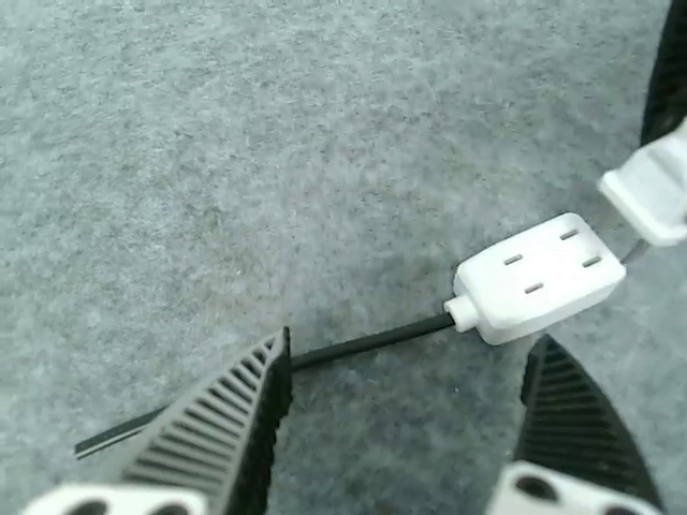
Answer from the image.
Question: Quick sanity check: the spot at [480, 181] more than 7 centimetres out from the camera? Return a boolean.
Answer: true

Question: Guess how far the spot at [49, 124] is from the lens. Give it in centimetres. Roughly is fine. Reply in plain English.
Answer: Seen from the camera, the spot at [49, 124] lies at a depth of 20 centimetres.

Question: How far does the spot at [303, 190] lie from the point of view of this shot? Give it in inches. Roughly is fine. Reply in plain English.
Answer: Measured from the camera, the spot at [303, 190] is 7 inches away.

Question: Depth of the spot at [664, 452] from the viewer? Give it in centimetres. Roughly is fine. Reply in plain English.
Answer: In this image, the depth of the spot at [664, 452] is roughly 13 centimetres.

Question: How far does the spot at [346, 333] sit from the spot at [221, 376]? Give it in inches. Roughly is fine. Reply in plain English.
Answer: The spot at [346, 333] lies at a distance from the spot at [221, 376] of about 2 inches.

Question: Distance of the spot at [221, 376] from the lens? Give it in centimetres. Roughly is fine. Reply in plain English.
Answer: Relative to the camera, the spot at [221, 376] sits at a depth of 10 centimetres.

